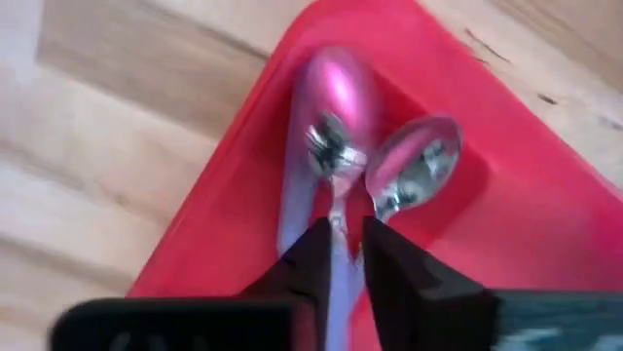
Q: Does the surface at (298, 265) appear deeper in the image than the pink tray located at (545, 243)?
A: No.
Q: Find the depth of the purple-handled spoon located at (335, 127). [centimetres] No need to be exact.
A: 13
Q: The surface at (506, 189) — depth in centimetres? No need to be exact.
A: 16
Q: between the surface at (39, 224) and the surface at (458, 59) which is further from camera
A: surface at (39, 224)
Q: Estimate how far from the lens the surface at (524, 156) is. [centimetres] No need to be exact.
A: 15
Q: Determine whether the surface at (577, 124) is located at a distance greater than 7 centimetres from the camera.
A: Yes.
